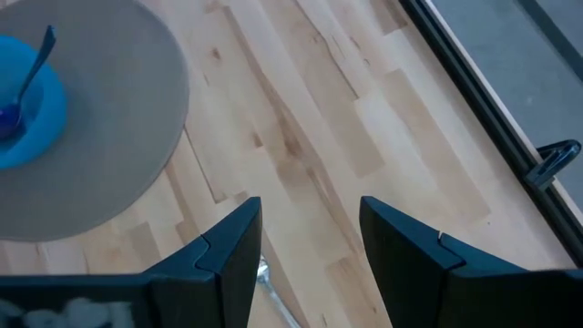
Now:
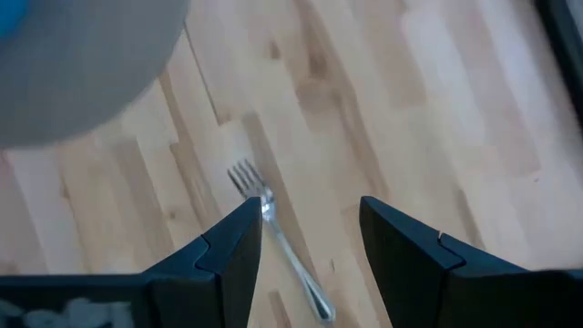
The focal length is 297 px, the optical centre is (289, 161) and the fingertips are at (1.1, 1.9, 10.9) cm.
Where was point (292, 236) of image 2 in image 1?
[284, 295]
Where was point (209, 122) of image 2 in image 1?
[207, 202]
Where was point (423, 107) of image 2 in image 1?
[382, 170]
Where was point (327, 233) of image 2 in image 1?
[315, 289]
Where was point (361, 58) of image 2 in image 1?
[326, 139]
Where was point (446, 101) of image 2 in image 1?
[401, 164]
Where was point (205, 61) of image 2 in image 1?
[202, 155]
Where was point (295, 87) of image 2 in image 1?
[276, 168]
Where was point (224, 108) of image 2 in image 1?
[220, 191]
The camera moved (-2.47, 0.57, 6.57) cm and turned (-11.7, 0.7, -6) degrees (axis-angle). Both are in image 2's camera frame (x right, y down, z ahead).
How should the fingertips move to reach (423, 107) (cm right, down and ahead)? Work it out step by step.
Match in image 1: (382, 170)
Lens distortion: small
With the camera's turn undone = (382, 170) rotated by (11.7, -0.7, 6) degrees = (381, 119)
Parallax in x = 381 - 423 = -42 px
Pixels from centre = 381 - 289 = 92 px
Depth = (focal length × move right - pixels from centre × move ahead) / parallax = (297 × (-2.47) - 92 × 6.57) / (-42) = (-733.59 - 604.44) / (-42) = -1338.03 / (-42) = 31.9 cm
Right of the camera = (x - centre x) × depth / focal length = (423 - 289) × 31.9 / 297 = 14.4 cm
Down from the camera = (y - centre y) × depth / focal length = (107 - 161) × 31.9 / 297 = -5.8 cm
From the fingertips = (right, down, depth) - fingertips = (14.4, -5.8, 31.9) - (1.1, 1.9, 10.9) = (13.3, -7.7, 21.0) cm
Between the fingers? no
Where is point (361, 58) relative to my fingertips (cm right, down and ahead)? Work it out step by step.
Match in image 1: (326, 139)
Lens distortion: small
With the camera's turn undone = (326, 139) rotated by (11.7, -0.7, 6) degrees = (329, 80)
Parallax in x = 329 - 361 = -32 px
Pixels from centre = 329 - 289 = 40 px
Depth = (focal length × move right - pixels from centre × move ahead) / parallax = (297 × (-2.47) - 40 × 6.57) / (-32) = (-733.59 - 262.8) / (-32) = -996.39 / (-32) = 31.1 cm
Right of the camera = (x - centre x) × depth / focal length = (361 - 289) × 31.1 / 297 = 7.5 cm
Down from the camera = (y - centre y) × depth / focal length = (58 - 161) × 31.1 / 297 = -10.8 cm
From the fingertips = (right, down, depth) - fingertips = (7.5, -10.8, 31.1) - (1.1, 1.9, 10.9) = (6.4, -12.7, 20.2) cm
Between the fingers? no
